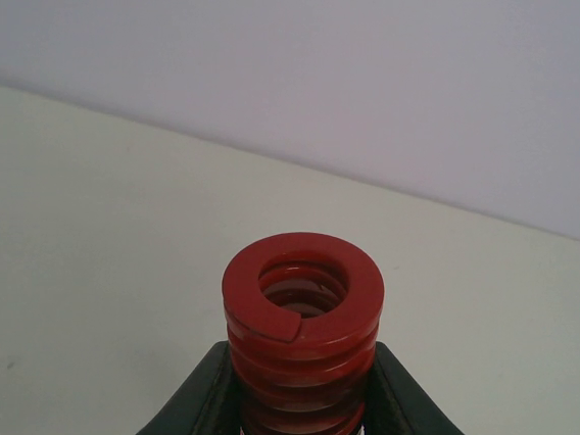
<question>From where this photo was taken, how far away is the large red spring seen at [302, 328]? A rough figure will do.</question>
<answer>0.07 m.</answer>
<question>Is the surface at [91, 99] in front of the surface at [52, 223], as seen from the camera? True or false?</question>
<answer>False.</answer>
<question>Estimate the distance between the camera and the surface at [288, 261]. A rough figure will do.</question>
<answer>0.09 m.</answer>
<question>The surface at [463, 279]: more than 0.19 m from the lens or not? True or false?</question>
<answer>True.</answer>
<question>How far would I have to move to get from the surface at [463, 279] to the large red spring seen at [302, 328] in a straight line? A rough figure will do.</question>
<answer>0.29 m.</answer>
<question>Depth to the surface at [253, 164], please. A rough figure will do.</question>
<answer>0.33 m.</answer>
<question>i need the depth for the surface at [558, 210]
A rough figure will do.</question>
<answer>0.39 m.</answer>
